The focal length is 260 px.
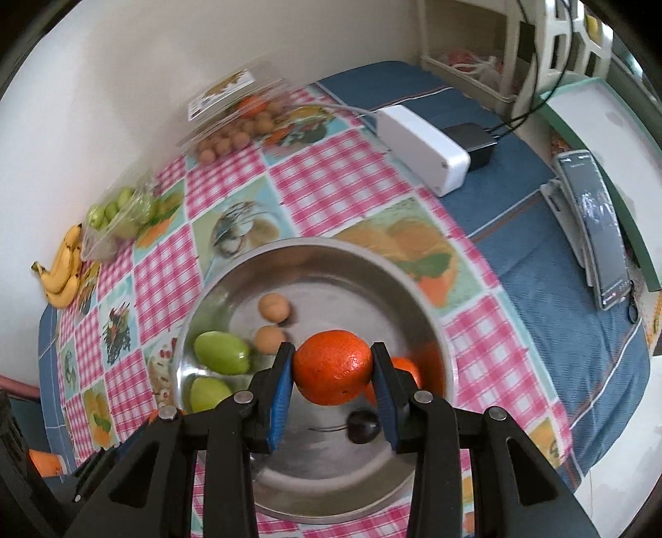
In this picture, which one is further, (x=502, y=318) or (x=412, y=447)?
(x=502, y=318)

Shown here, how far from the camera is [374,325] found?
0.20 meters

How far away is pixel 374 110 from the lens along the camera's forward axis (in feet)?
0.94

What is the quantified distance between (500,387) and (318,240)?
0.624 feet

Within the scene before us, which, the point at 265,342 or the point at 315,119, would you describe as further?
the point at 315,119

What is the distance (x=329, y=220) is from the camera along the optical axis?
0.787 feet

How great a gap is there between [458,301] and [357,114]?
27.1cm

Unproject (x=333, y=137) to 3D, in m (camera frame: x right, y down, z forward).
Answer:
(0.004, -0.180, 0.274)

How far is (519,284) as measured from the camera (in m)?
0.18

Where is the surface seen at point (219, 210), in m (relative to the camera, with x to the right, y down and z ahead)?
(-0.133, -0.089, 0.277)

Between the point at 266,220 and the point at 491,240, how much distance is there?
0.739 feet

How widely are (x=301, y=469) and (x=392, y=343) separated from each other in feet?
0.43

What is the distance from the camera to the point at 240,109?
0.24m

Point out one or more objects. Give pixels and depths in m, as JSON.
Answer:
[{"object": "bowl", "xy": [315, 253], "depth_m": 0.202}]

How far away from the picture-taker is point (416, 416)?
0.227 feet

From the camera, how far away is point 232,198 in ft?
0.91

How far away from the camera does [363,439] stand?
0.15 m

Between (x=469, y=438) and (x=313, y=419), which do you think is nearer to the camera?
(x=469, y=438)
